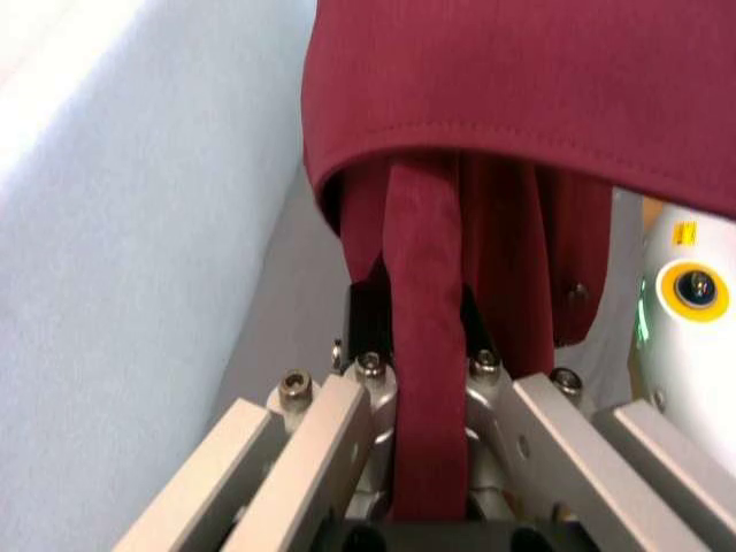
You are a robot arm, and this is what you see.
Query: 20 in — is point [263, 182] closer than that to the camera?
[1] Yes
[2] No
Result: 2
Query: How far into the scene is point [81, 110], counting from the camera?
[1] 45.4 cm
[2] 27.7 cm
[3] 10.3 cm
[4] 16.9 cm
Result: 1
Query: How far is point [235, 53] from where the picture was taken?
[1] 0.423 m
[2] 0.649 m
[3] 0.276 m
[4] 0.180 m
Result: 2
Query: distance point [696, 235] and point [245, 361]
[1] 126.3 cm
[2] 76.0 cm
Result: 2
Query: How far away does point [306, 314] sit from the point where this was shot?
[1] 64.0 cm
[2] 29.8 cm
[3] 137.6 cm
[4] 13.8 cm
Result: 1
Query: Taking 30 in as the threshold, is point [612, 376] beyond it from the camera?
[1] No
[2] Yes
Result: 1
